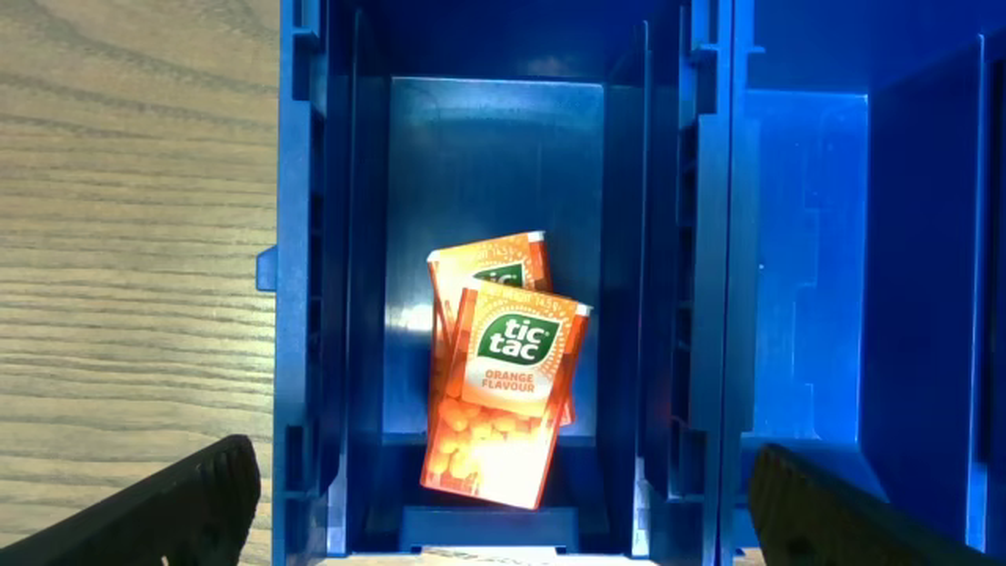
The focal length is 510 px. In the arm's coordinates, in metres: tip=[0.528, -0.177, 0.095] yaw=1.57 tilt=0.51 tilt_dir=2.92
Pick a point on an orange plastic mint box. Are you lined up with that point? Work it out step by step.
Orange plastic mint box: pixel (522, 327)
Spot straight below the gripper: (483, 415)
Gap right in the picture ≈ 0.011 m
Gap up in the picture ≈ 0.025 m
Picture right, in the arm's axes = (cos(yaw), sin(yaw)) = (cos(1.57), sin(1.57)) = (0.001, 1.000)
Picture up, in the arm's axes = (-sin(yaw), cos(yaw)) = (-1.000, 0.001)
Move = gap right × picture right + gap up × picture up = 0.011 × (0.001, 1.000) + 0.025 × (-1.000, 0.001) = (-0.025, 0.011) m
New position = tip + move = (0.528, -0.177) + (-0.025, 0.011) = (0.503, -0.166) m
Length of the move = √((-0.025)² + 0.011²) = 0.027 m
Lined up (within 0.02 m)? 0.027 ≥ 0.02, so no
